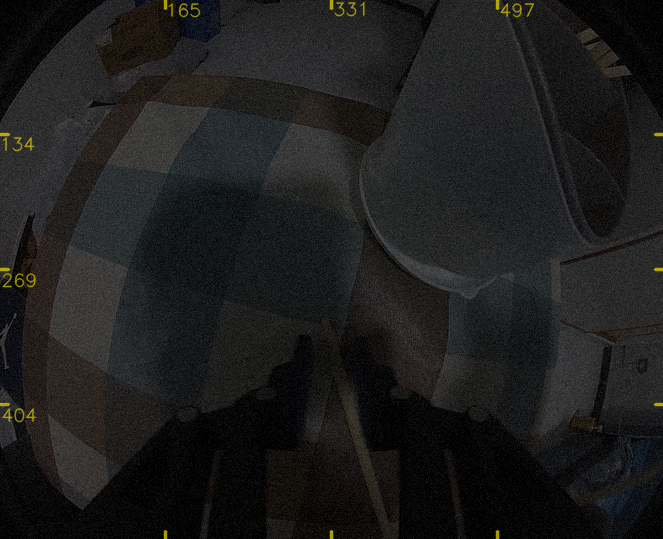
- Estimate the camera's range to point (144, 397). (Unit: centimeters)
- 10.2 cm
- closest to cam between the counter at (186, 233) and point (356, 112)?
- the counter at (186, 233)
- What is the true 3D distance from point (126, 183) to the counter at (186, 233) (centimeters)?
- 6.5 cm
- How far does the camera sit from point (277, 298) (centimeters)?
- 12.8 cm
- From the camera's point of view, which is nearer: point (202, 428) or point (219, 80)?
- point (202, 428)
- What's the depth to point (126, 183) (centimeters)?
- 11.7 cm
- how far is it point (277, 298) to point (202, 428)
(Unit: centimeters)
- 7.5 cm
